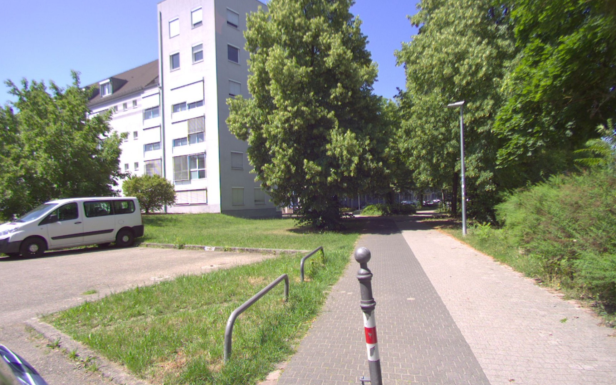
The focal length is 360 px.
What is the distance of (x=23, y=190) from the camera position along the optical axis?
17052 mm

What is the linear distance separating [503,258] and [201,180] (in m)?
26.9

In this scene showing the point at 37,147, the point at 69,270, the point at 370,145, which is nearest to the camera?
the point at 69,270

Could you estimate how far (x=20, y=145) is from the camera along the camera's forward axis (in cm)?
2176

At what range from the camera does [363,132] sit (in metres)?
16.1

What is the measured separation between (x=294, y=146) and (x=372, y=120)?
4.47 meters

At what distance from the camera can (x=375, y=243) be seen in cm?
1164

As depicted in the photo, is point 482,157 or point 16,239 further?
point 482,157

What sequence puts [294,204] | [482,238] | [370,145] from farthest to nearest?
[294,204]
[370,145]
[482,238]

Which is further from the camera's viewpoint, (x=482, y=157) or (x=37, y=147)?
(x=37, y=147)

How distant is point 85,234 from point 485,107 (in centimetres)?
1469

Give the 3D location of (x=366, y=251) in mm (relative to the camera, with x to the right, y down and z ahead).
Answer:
(1629, 1577, 9859)

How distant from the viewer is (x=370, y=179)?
1536 cm

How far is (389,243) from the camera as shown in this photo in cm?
1137

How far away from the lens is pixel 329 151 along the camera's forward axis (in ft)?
47.0

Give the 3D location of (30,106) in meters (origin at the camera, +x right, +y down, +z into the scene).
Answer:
(-15.62, -4.72, 20.18)

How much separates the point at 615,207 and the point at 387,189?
11390 millimetres

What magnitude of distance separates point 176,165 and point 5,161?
15.7 metres

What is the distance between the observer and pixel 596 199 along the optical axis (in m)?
4.91

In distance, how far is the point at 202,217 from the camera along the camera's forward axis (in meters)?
26.0

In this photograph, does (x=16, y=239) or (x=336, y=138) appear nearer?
(x=16, y=239)

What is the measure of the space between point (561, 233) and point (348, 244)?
5740 mm

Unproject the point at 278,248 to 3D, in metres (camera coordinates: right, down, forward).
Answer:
(-0.81, 1.52, 9.92)
